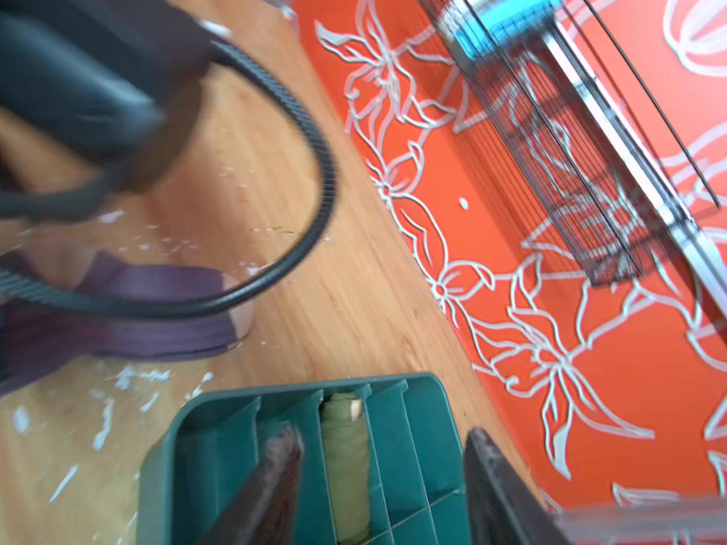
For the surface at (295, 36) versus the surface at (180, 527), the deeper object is the surface at (295, 36).
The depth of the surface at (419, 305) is 62.2 centimetres.
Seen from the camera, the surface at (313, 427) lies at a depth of 29.8 centimetres.
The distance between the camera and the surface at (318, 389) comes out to 30.0 centimetres.
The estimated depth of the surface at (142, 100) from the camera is 12.8 centimetres.
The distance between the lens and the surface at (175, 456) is 27.9 centimetres.
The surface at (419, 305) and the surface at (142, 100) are 54.1 centimetres apart.
